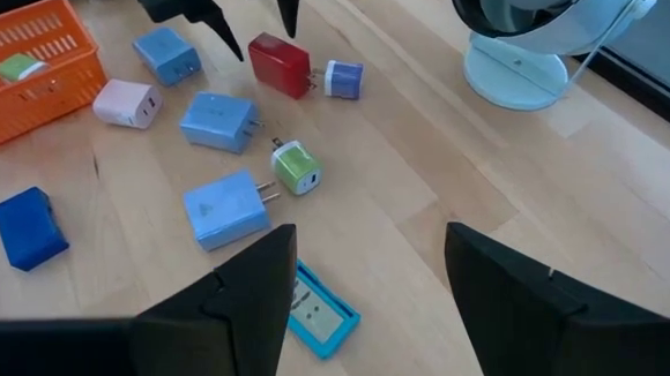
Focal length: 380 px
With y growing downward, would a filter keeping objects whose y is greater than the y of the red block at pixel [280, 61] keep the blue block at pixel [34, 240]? yes
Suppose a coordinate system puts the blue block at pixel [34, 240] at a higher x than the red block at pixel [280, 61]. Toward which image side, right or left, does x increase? left
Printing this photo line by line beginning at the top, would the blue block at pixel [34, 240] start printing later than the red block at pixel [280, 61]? yes
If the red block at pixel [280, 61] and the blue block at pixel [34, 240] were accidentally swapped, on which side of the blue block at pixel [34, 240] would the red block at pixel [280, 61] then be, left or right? left
